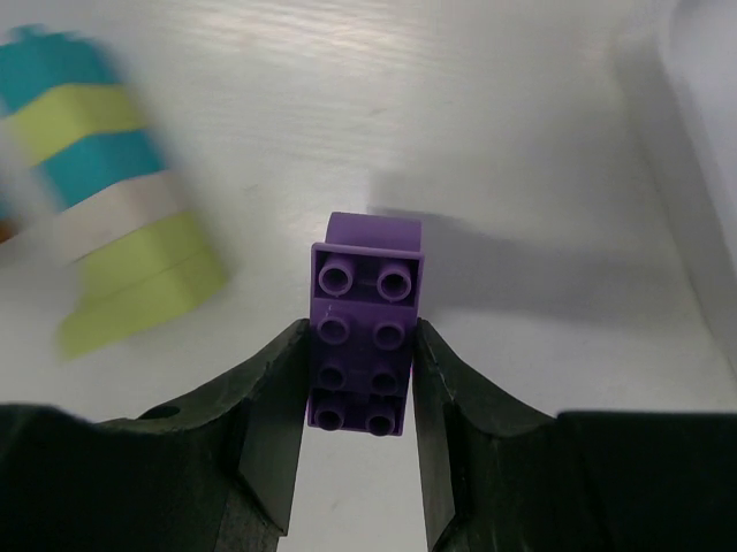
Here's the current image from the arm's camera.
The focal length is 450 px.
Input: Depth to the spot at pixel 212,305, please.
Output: Roughly 21.5 centimeters.
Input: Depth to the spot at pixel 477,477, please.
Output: Roughly 5.2 centimeters.
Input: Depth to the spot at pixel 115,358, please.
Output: Roughly 23.8 centimeters.
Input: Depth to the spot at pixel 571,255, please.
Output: Roughly 17.7 centimeters.
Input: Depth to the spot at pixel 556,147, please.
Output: Roughly 16.4 centimeters.
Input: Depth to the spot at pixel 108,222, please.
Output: Roughly 17.3 centimeters.
